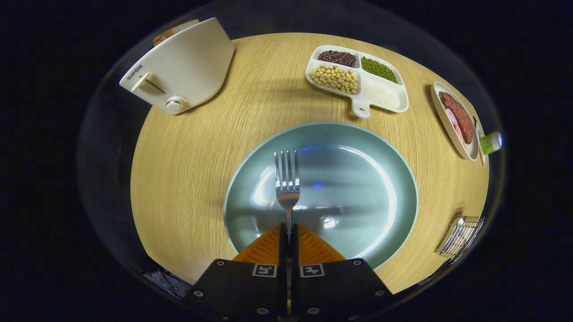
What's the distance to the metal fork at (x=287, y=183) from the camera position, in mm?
144 millimetres
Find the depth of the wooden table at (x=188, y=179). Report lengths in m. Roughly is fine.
0.18 metres
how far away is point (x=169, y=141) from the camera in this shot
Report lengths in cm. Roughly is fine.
19 centimetres
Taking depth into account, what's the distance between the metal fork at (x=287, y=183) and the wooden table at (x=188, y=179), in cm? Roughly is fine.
15 centimetres
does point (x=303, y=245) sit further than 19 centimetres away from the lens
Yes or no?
no
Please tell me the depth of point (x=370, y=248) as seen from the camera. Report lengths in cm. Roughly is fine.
13 centimetres
